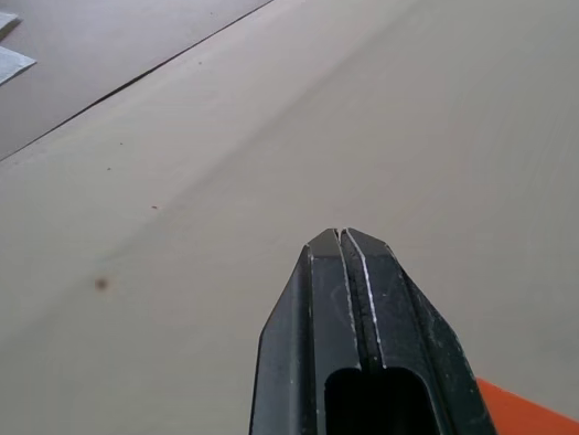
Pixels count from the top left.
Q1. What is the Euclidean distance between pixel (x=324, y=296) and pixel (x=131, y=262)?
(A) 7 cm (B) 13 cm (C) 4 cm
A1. A

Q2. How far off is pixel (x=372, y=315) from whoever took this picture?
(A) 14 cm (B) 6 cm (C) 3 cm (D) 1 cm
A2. B

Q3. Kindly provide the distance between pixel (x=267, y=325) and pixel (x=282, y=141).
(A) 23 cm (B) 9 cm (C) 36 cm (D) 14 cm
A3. B

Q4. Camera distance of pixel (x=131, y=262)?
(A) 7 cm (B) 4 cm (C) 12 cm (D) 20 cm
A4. C

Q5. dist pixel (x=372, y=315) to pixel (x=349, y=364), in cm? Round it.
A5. 1 cm

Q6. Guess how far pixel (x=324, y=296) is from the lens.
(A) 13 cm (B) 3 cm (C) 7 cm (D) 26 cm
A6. C

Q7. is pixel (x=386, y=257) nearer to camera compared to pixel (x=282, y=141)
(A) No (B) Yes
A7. B

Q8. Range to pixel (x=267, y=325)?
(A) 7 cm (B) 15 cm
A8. A

